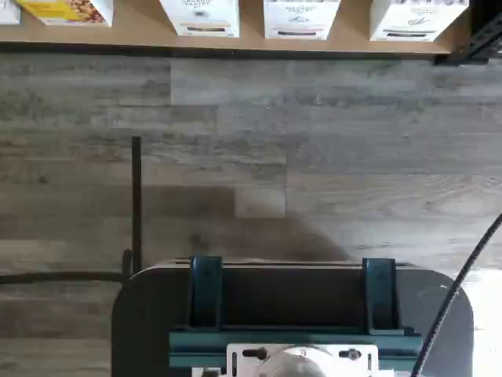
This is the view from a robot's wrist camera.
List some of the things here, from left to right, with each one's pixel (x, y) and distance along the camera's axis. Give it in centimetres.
1. white box: [313, 20]; 81.0 cm
2. white box: [422, 20]; 79.7 cm

